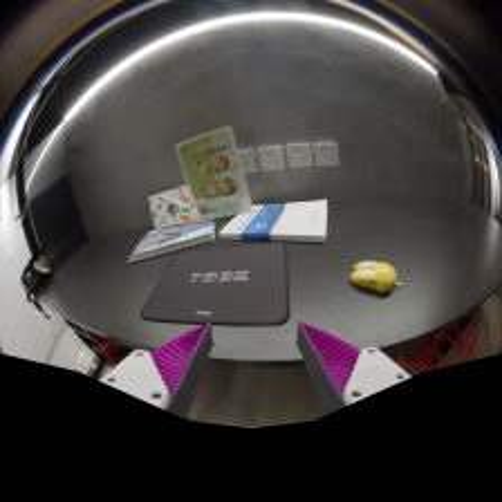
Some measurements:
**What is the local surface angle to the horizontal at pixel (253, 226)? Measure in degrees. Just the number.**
1

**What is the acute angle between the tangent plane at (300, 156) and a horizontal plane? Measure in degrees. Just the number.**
88

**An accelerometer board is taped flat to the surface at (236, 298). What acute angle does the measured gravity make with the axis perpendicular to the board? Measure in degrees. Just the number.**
1

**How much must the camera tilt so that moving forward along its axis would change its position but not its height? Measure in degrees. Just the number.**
31

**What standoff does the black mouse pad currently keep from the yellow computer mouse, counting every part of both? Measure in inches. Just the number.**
5

